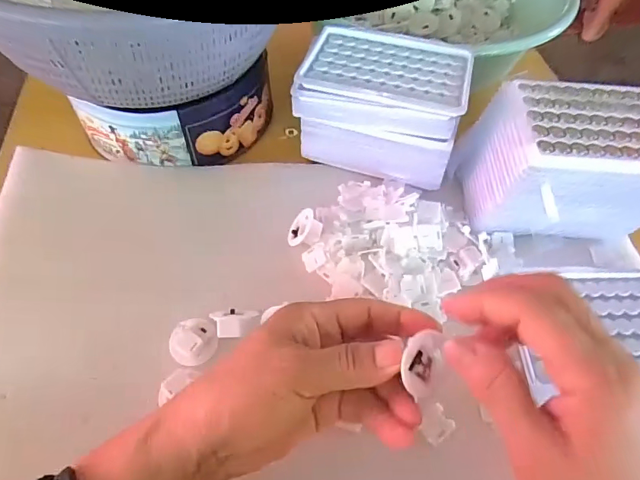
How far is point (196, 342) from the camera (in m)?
0.300
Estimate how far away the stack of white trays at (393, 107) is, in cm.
39.2
